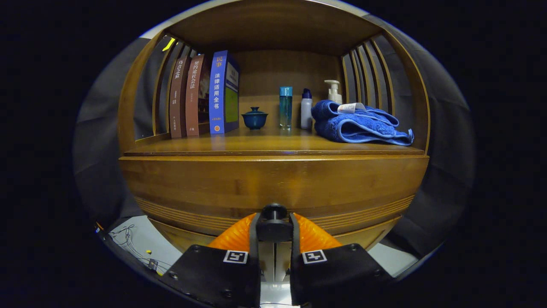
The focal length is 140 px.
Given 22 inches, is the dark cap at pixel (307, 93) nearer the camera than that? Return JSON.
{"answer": true}
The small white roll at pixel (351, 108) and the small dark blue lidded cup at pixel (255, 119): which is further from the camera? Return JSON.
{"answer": "small dark blue lidded cup"}
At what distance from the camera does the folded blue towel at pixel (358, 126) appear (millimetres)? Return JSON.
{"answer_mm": 185}
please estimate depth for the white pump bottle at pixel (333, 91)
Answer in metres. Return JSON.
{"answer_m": 0.362}
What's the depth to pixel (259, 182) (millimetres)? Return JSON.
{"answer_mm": 144}
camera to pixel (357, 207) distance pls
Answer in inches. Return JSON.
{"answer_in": 6.2}
